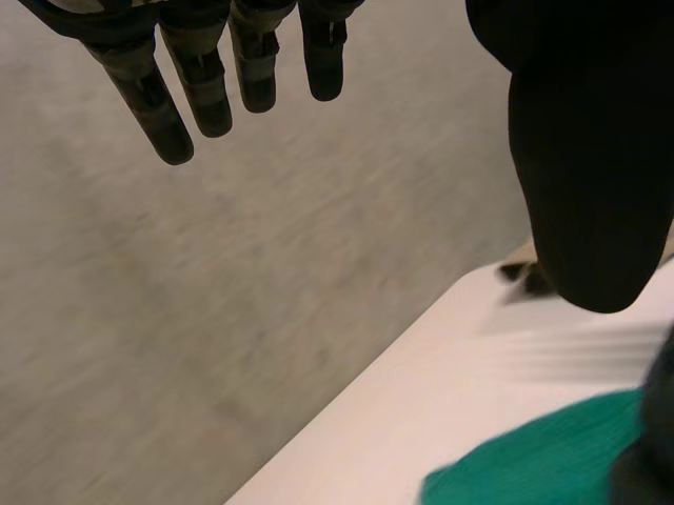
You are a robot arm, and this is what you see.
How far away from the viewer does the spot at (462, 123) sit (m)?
I'd estimate 1.123 meters.
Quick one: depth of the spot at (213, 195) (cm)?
That's 70.1 centimeters.
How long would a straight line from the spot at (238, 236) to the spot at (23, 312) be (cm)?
The distance is about 31.5 centimeters.
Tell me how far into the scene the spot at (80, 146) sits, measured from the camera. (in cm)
Roughly 60.8 centimeters from the viewpoint.
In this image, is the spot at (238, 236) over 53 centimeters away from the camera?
yes
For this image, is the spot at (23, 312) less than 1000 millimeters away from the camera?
yes
